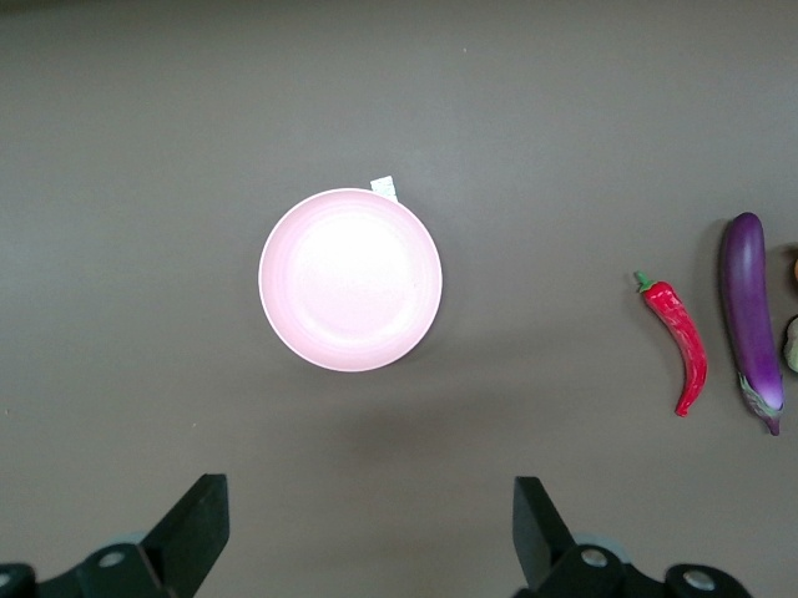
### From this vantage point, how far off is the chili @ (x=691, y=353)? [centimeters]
53.2cm

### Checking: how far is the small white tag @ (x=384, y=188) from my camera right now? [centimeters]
53.4cm

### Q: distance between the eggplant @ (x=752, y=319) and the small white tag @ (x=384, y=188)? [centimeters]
42.1cm

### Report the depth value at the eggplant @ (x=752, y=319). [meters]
0.514m

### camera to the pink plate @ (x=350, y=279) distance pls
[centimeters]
53.9cm

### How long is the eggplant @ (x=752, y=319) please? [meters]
0.226m

